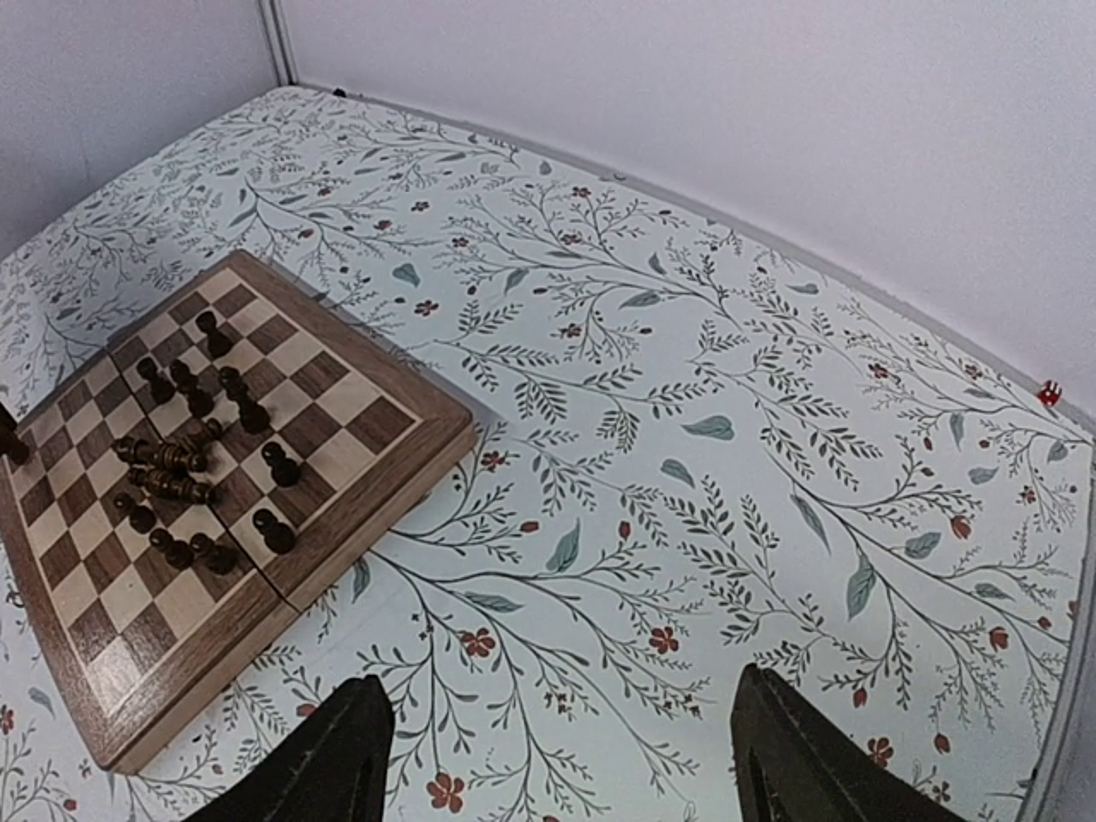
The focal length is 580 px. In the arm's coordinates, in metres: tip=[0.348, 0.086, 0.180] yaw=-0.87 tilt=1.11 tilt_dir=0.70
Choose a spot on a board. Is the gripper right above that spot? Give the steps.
Board: at (142, 637)
Where the gripper would land: (558, 764)
Error right in the image ~ -0.214 m
Error up in the image ~ 0.038 m
Image right, in the arm's axes = (cos(yaw), sin(yaw)) = (cos(-0.87), sin(-0.87)) = (0.645, -0.764)
Image up, in the arm's axes = (-sin(yaw), cos(yaw)) = (0.764, 0.645)
Move = error right * image right + error up * image up = -0.214 * (0.645, -0.764) + 0.038 * (0.764, 0.645) = (-0.109, 0.188) m
Target = tip + move = (0.348, 0.086) + (-0.109, 0.188) = (0.239, 0.274) m
Distance to move = sqrt((-0.109)**2 + 0.188**2) = 0.217 m
Lined up (within 0.02 m)? 0.217 >= 0.02, so no
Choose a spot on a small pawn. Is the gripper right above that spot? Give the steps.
Small pawn: at (218, 343)
Where the gripper would land: (558, 764)
Error right in the image ~ -0.225 m
Error up in the image ~ 0.237 m
Image right, in the arm's axes = (cos(yaw), sin(yaw)) = (cos(-0.87), sin(-0.87)) = (0.645, -0.764)
Image up, in the arm's axes = (-sin(yaw), cos(yaw)) = (0.764, 0.645)
Move = error right * image right + error up * image up = -0.225 * (0.645, -0.764) + 0.237 * (0.764, 0.645) = (0.036, 0.325) m
Target = tip + move = (0.348, 0.086) + (0.036, 0.325) = (0.384, 0.411) m
Distance to move = sqrt(0.036**2 + 0.325**2) = 0.327 m
Lined up (within 0.02 m)? 0.327 >= 0.02, so no
